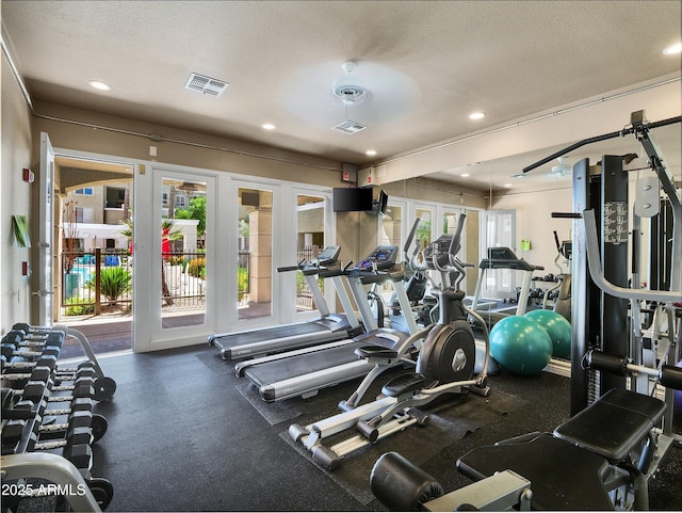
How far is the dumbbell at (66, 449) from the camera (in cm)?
153.6
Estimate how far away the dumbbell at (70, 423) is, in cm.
169.9
